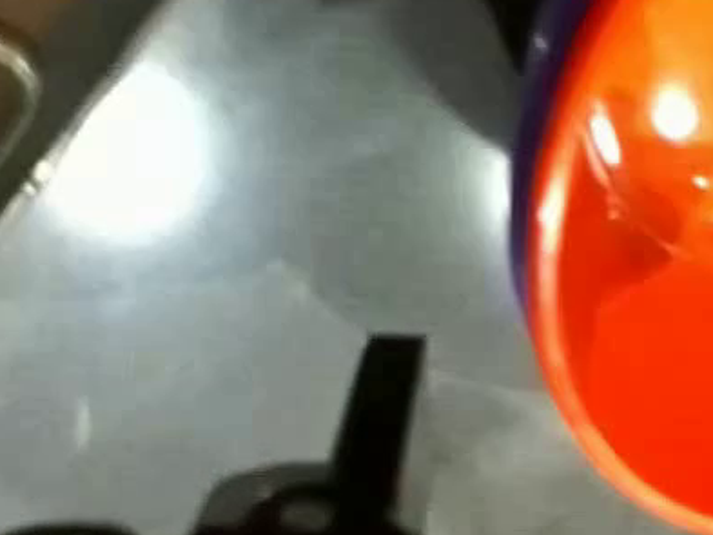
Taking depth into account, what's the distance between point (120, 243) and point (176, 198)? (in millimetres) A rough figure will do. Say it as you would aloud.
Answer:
eleven millimetres
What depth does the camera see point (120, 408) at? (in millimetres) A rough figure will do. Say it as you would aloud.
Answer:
two hundred twenty-four millimetres
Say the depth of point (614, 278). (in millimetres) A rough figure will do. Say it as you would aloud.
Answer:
one hundred eighty-seven millimetres
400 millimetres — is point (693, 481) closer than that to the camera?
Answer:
yes
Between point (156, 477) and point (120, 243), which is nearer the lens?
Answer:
point (120, 243)
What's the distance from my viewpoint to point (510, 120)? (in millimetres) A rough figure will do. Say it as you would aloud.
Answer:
two hundred millimetres
